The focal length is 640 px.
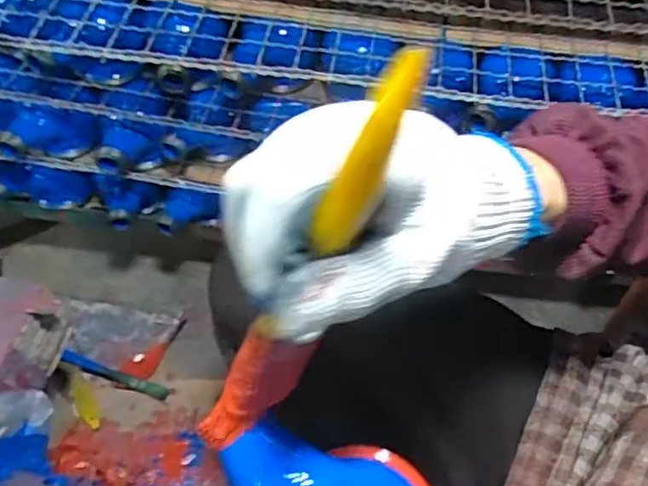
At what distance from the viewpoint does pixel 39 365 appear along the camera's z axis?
644mm

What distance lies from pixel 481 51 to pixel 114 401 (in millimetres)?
604

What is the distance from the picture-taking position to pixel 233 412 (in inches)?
10.39

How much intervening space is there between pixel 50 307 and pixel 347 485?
1.460 ft

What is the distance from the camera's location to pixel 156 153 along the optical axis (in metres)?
0.786

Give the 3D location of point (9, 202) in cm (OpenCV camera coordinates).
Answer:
(-39.3, -5.1, 87.3)

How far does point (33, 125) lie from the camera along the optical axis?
767 millimetres

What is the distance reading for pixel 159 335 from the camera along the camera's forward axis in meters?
0.902

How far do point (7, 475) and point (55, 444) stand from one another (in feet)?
0.773

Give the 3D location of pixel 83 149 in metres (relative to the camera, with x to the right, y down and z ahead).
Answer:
(-0.274, -0.108, 0.787)

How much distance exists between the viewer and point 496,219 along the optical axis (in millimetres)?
267

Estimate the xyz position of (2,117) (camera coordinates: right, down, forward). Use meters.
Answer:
(-0.358, -0.142, 0.778)

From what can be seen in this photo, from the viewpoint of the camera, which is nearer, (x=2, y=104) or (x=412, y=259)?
(x=412, y=259)

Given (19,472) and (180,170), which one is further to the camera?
(180,170)

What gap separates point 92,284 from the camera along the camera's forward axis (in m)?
0.961

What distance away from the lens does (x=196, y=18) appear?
2.252 ft

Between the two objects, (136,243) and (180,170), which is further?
(136,243)

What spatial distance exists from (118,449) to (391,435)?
1.503ft

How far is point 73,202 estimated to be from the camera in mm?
868

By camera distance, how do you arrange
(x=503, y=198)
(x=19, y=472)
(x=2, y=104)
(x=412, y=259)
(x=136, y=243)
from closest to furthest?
(x=412, y=259), (x=503, y=198), (x=19, y=472), (x=2, y=104), (x=136, y=243)

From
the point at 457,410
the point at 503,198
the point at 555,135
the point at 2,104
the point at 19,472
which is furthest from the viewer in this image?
the point at 2,104

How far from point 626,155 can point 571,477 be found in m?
0.230

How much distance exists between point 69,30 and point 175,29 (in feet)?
0.341
